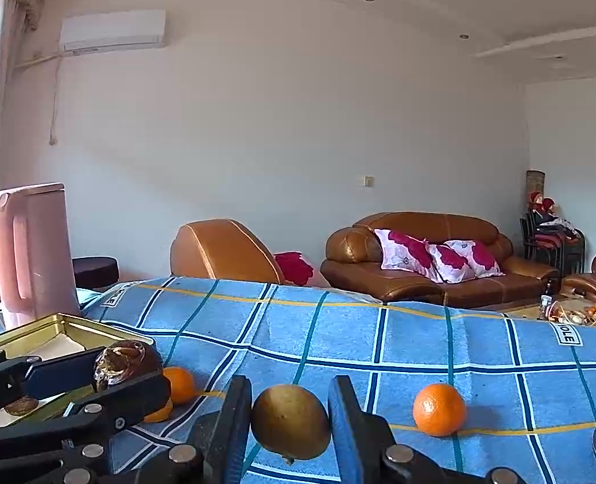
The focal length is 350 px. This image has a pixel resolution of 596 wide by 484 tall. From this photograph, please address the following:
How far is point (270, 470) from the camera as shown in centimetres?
20.8

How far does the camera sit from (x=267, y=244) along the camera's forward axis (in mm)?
2732

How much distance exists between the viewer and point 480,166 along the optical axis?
3.451 metres

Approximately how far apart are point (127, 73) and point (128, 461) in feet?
8.854

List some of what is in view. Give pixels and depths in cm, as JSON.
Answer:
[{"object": "pink kettle", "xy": [33, 250], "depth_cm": 39.4}, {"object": "blue checked cloth", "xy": [513, 359], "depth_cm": 30.6}, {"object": "dull yellow-brown round fruit", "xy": [290, 429], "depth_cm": 10.0}, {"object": "wall air conditioner", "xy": [113, 30], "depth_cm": 196.6}, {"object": "single orange", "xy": [439, 409], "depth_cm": 23.9}]

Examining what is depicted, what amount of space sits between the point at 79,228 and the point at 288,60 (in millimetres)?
2052

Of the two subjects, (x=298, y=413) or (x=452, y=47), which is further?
(x=452, y=47)

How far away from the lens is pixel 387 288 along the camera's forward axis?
2090mm

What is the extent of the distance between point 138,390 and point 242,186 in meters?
2.556

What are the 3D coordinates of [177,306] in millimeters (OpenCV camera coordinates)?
(-161, 84, 448)

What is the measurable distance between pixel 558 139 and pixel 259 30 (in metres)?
3.595

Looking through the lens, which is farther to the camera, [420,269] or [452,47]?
[452,47]

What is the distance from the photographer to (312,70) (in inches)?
105.90

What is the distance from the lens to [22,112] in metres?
1.906

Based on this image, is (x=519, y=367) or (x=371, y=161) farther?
(x=371, y=161)

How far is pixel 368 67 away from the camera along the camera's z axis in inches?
112.94

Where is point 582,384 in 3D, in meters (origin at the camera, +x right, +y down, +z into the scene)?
(0.296, 0.131, 0.251)

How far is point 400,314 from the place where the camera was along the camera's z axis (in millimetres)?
382
